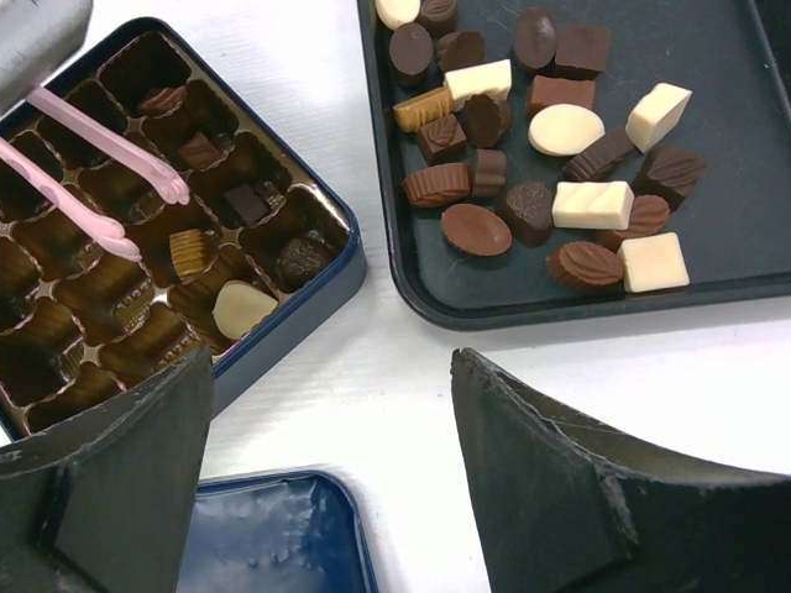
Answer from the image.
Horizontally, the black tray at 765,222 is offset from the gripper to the right.
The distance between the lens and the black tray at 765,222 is 28 cm.
